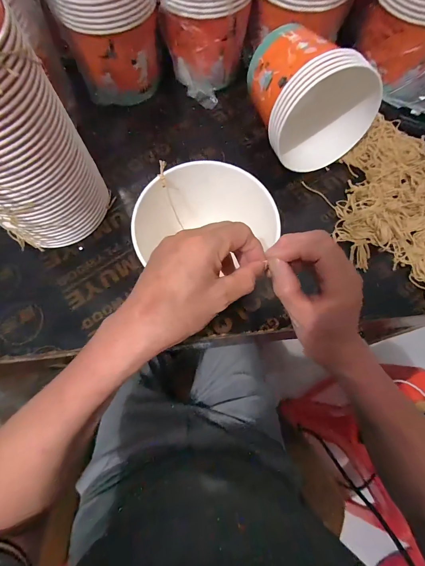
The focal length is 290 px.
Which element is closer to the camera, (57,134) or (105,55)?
(57,134)

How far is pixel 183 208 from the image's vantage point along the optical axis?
1.199 feet

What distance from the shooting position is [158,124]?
589 millimetres

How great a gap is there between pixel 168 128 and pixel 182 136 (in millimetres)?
37

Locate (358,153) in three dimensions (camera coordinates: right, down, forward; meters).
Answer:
(0.258, -0.230, 0.508)

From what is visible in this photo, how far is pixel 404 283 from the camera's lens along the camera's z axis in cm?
44.6

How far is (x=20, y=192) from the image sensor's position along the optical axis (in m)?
0.347

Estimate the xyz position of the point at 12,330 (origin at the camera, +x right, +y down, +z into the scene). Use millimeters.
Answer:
(-292, 69, 420)

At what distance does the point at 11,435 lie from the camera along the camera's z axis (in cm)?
26.3

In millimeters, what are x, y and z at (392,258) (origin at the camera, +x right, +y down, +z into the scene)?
(285, -38, 454)

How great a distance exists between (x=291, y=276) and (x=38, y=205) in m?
0.331

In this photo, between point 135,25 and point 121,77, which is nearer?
point 135,25

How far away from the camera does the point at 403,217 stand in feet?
1.550

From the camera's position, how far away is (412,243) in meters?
0.449

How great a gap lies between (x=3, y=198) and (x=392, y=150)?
0.597 meters

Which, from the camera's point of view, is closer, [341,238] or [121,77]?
[341,238]

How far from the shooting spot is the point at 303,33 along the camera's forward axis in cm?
42.2

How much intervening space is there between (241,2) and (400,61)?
0.291m

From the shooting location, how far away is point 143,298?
0.774 ft

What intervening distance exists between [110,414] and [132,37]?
0.736m

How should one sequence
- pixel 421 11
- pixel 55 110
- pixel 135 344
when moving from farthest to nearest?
pixel 421 11 → pixel 55 110 → pixel 135 344

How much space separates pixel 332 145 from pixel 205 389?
1.752ft

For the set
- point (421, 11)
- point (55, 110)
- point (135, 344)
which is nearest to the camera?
point (135, 344)
